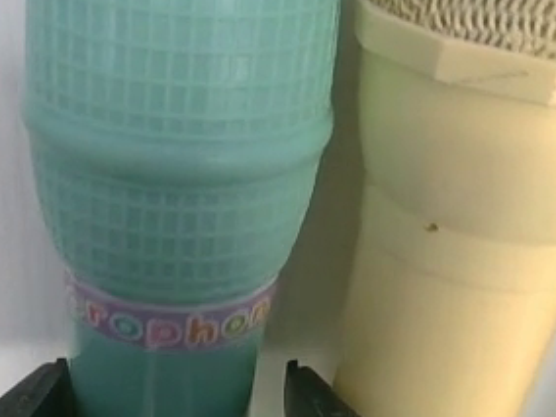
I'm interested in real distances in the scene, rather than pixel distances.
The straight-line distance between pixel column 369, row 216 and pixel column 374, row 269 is 8mm.
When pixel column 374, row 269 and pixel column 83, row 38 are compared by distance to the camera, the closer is pixel column 83, row 38.
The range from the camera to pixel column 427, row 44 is 98mm.
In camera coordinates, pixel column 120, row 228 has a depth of 103mm.
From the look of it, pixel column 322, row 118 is 108mm from the camera.
